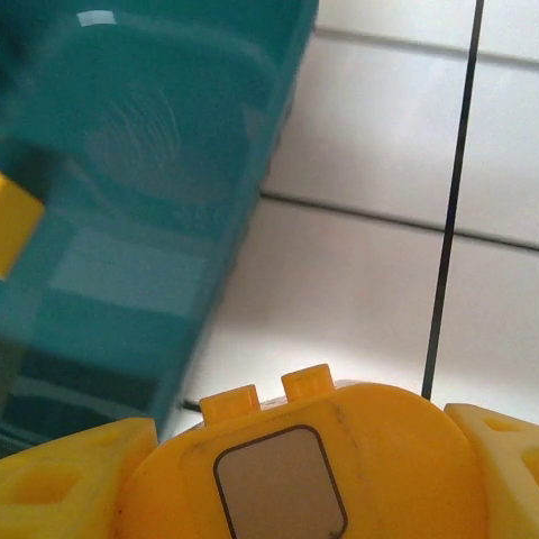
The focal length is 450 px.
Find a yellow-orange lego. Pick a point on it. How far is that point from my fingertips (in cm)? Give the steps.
Where the fingertips would meet: at (292, 437), depth ≈ 9.3 cm
Yellow-orange lego: at (294, 439), depth ≈ 7.3 cm
Ahead = object depth − fingertip depth = 7.3 − 9.3 = -2.0 cm
Right of the fingertips ≈ 0.0 cm
Down from the fingertips ≈ -0.7 cm
Total distance = √(ahead² + right² + down²) = √((-2.0)² + 0.0² + (-0.7)²) = 2.1 cm
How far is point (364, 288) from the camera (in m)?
0.20
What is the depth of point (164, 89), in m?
0.23
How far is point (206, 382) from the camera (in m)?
0.19
